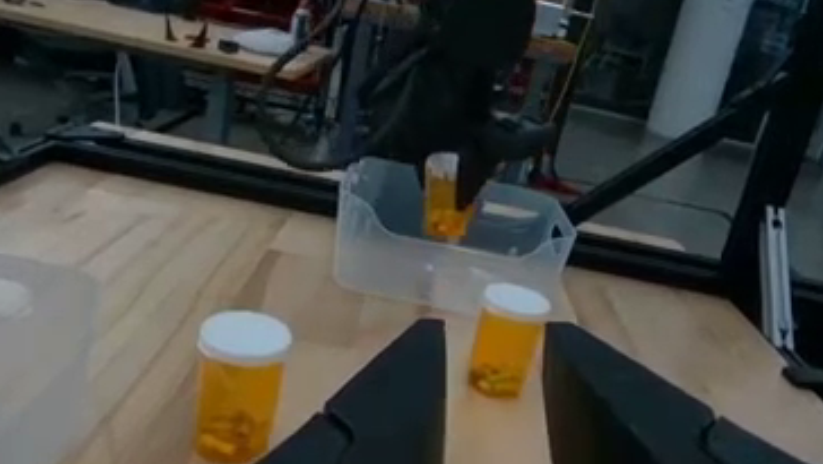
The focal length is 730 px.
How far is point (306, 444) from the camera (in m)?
0.068
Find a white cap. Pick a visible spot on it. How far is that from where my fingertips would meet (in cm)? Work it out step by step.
Where the fingertips would meet: pixel (505, 360), depth ≈ 11.0 cm
White cap: pixel (243, 336), depth ≈ 36.7 cm
Ahead = object depth − fingertip depth = 36.7 − 11.0 = 25.7 cm
Right of the fingertips ≈ -10.7 cm
Down from the fingertips ≈ 3.3 cm
Straight-line distance = √(ahead² + right² + down²) = √(25.7² + (-10.7)² + 3.3²) = 28.0 cm
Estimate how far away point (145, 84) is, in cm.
258.9
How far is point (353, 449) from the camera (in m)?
0.067
